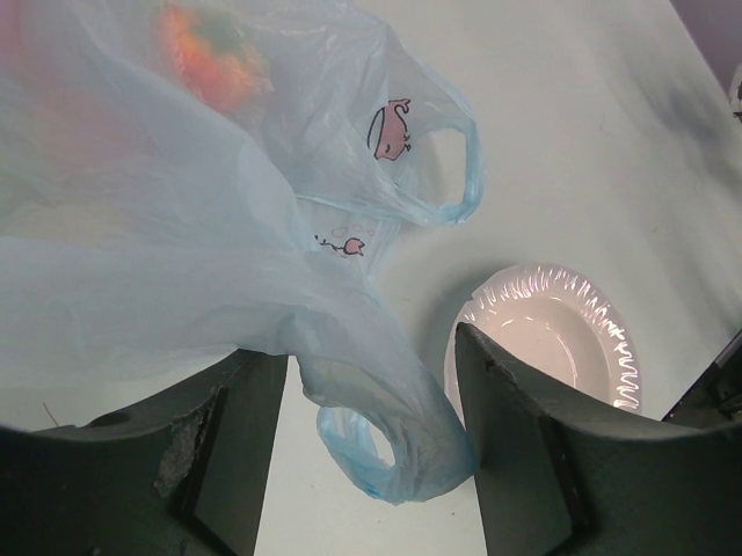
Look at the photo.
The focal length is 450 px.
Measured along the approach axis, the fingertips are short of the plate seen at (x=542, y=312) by 15.6 centimeters.
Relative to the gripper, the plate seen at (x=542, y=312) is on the right.
